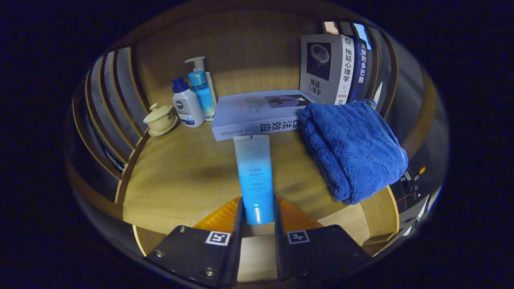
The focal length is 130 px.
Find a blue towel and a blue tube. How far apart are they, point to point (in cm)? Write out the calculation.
Blue towel: pixel (359, 155), depth ≈ 12.2 cm
Blue tube: pixel (252, 187), depth ≈ 12.5 cm
Gap across the image ≈ 12.9 cm
Depth gap = 12.5 - 12.2 = 0.3 cm
Total distance = sqrt(gap across the image^2 + depth gap^2) = sqrt(12.9^2 + 0.3^2) = 12.9 cm
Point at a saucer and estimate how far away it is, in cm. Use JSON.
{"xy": [152, 133], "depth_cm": 24.0}
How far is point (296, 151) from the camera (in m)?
0.209
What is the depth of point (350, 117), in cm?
16.9
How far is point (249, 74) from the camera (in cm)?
28.2
